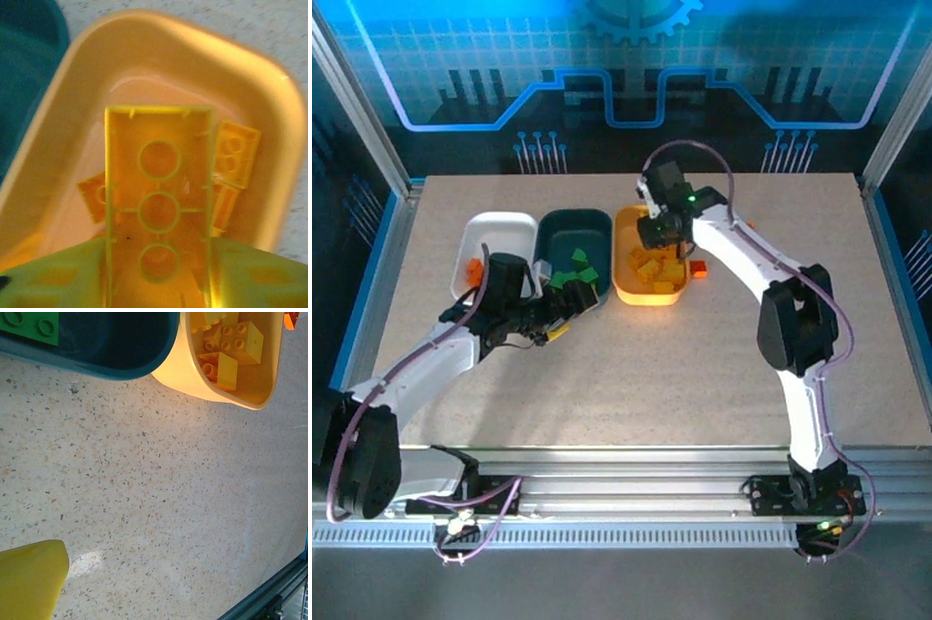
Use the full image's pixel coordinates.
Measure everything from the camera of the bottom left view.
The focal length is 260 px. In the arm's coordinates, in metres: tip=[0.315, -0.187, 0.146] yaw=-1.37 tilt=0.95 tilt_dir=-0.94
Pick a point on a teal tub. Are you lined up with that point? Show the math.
Teal tub: at (110, 345)
Spot straight below the gripper: (41, 493)
Error right in the picture ≈ 0.049 m
Error up in the picture ≈ 0.105 m
Picture right, in the arm's axes = (cos(yaw), sin(yaw)) = (cos(-1.37), sin(-1.37)) = (0.199, -0.980)
Picture up, in the arm's axes = (-sin(yaw), cos(yaw)) = (0.980, 0.199)
Move = error right × picture right + error up × picture up = 0.049 × (0.199, -0.980) + 0.105 × (0.980, 0.199) = (0.113, -0.027) m
Goal = tip + move = (0.315, -0.187) + (0.113, -0.027) = (0.428, -0.214) m
Length of the move = √(0.113² + (-0.027)²) = 0.116 m
Lined up (within 0.02 m)? 0.116 ≥ 0.02, so no
